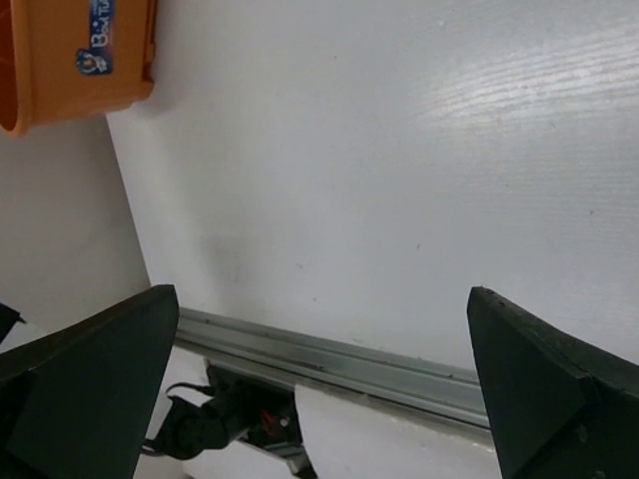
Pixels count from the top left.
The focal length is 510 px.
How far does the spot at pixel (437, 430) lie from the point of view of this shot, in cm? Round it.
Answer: 47 centimeters.
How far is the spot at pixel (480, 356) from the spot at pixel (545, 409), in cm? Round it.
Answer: 4 centimeters.
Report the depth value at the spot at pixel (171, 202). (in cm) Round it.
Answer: 73 centimeters.
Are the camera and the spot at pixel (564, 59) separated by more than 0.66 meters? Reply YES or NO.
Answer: NO.
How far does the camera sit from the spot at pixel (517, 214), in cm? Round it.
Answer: 36 centimeters.
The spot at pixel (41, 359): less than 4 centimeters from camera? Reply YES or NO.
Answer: NO.
